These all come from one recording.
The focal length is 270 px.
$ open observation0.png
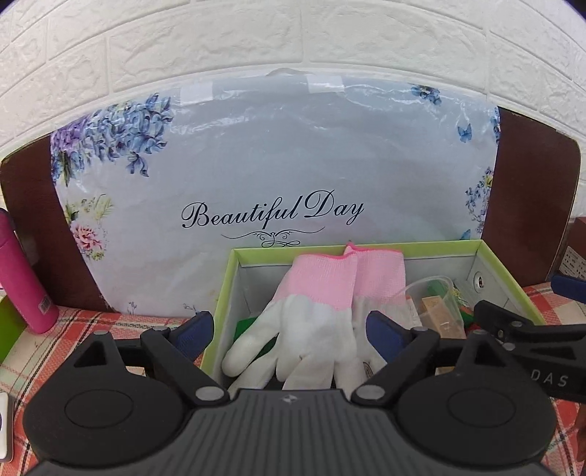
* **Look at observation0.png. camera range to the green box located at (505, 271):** 8.3in
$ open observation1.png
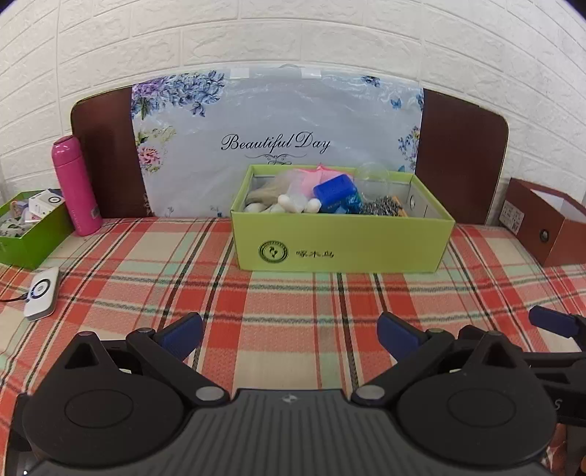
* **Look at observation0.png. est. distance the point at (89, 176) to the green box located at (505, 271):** 17.2in
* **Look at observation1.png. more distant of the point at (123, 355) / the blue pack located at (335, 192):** the blue pack located at (335, 192)
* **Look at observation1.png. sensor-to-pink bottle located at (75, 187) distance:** 15.0in
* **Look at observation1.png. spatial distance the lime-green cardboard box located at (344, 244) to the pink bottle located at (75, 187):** 18.8in
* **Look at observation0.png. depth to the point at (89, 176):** 8.6in
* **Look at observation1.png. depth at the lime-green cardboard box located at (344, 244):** 12.7in
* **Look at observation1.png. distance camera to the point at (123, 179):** 17.3in
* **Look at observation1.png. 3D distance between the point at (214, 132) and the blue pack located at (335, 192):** 8.6in
